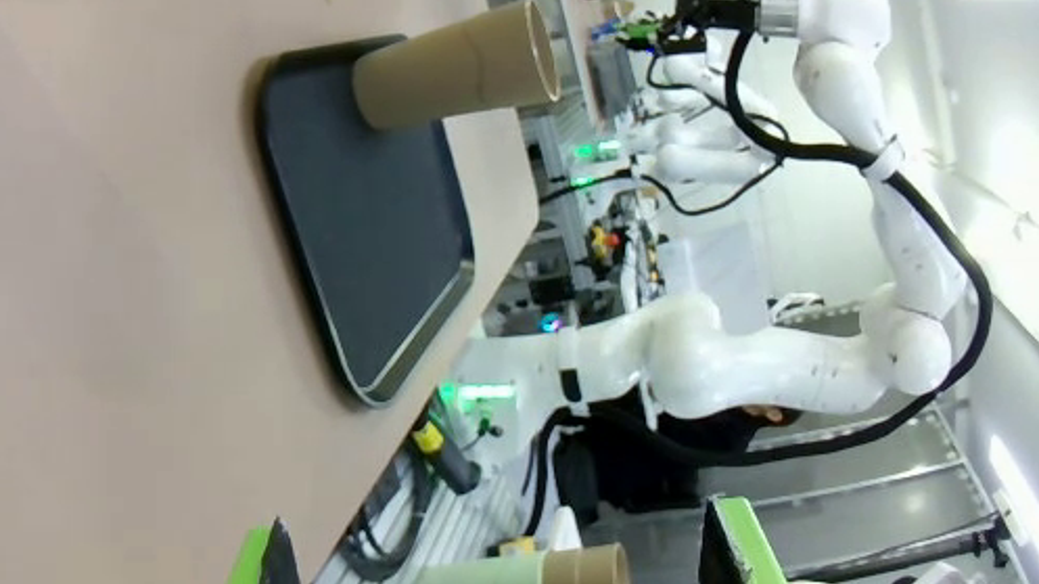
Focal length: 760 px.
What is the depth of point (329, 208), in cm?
55.1
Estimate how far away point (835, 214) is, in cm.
446.1
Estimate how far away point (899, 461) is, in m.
3.60
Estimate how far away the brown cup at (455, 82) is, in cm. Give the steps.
Physical span ≈ 7.2 cm
Opposite edges: (440, 28), (465, 115)
Apparent span = √((465 − 440)² + (115 − 28)²) = 91 px
Distance from the camera = focal length × physical span ÷ apparent span = 760 × 7.2 ÷ 91 = 60.1 cm
